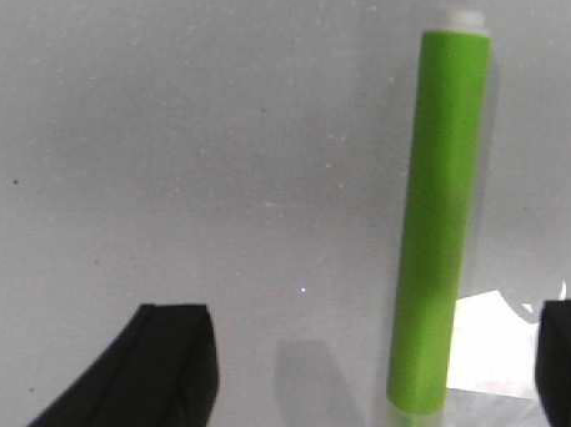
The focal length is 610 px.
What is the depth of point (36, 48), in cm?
15.7
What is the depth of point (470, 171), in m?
0.145
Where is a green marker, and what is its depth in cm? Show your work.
Position in the image: (454, 60)
Opposite edges: (401, 250), (461, 256)
Apparent size = sqrt((461 - 401)**2 + (256 - 250)**2) = 60 px
Actual size ~ 1.4 cm
Depth = focal length * actual size / apparent size = 610 * 1.4 / 60 = 14.2 cm
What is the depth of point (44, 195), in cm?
16.3
